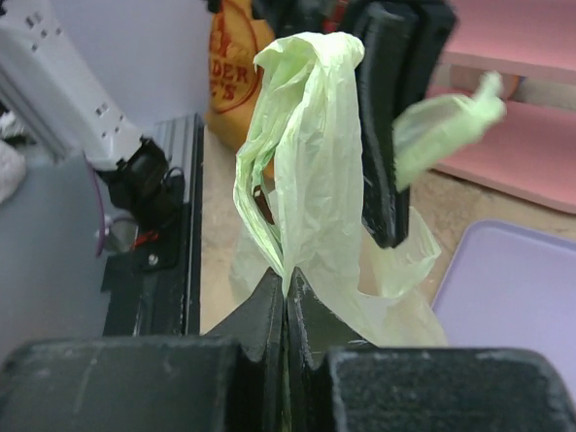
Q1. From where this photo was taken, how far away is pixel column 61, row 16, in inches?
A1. 25.4 in

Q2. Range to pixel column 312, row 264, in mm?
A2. 135 mm

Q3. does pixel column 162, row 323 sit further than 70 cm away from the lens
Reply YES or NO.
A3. NO

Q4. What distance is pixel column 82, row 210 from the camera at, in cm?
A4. 67.7 cm

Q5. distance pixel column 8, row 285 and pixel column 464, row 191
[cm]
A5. 70.3 cm

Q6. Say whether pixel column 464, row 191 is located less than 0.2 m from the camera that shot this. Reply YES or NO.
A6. NO

